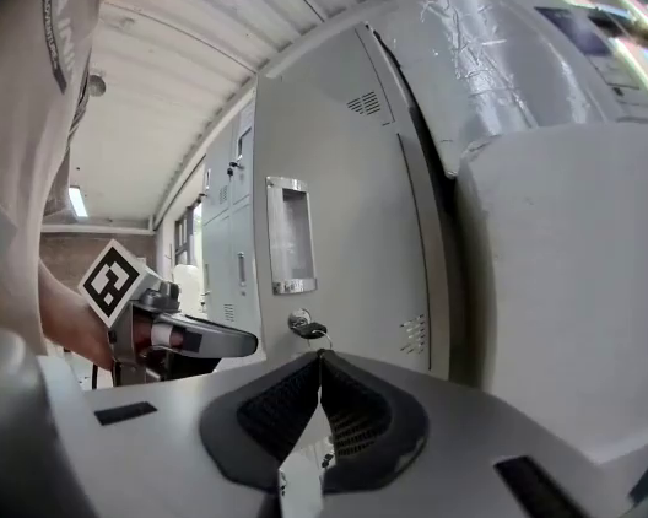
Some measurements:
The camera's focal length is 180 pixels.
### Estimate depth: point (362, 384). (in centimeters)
Approximately 7.0 centimeters.

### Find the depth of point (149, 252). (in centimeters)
The camera is 321.1 centimeters from point (149, 252).

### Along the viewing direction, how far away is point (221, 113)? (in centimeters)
Roughly 145.1 centimeters.

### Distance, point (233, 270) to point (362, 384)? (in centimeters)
Estimated: 61.3 centimeters.

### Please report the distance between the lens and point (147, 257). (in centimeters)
Its depth is about 318.9 centimeters.

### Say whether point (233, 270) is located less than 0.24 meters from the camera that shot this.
no

